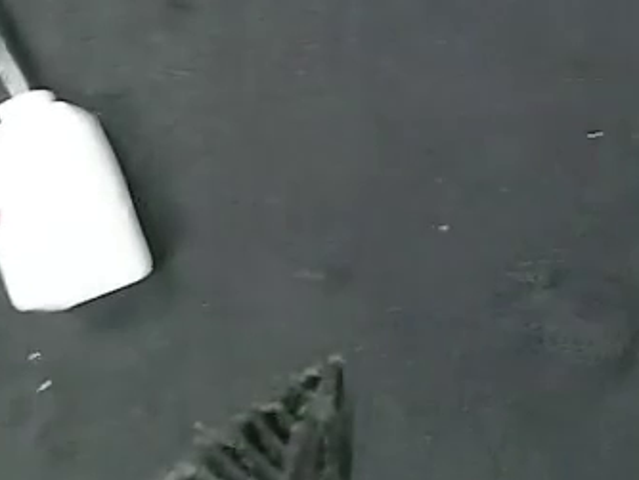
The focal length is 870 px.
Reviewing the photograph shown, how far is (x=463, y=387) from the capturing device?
0.760 ft

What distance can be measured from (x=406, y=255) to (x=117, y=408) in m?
0.092

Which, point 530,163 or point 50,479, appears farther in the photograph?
point 50,479

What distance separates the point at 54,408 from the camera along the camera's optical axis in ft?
0.832

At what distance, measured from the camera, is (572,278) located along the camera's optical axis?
0.225 m

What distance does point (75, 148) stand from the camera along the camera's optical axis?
9.19 inches

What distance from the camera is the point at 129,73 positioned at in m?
0.244

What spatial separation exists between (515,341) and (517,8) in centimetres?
8.8

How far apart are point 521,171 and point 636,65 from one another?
0.040 meters

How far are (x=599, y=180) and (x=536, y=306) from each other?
3.7cm

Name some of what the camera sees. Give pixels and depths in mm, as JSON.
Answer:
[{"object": "white socket", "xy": [54, 201], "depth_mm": 230}]

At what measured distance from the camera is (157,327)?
0.810ft

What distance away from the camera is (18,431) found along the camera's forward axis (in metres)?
0.256

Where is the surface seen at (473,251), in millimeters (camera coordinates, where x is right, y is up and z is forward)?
(41, -3, 229)

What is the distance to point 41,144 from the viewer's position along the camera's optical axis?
0.753ft

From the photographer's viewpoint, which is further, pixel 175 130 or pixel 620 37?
pixel 175 130

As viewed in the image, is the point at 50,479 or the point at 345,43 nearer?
the point at 345,43

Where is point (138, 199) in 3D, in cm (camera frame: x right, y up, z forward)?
(-4.9, 1.1, 24.6)
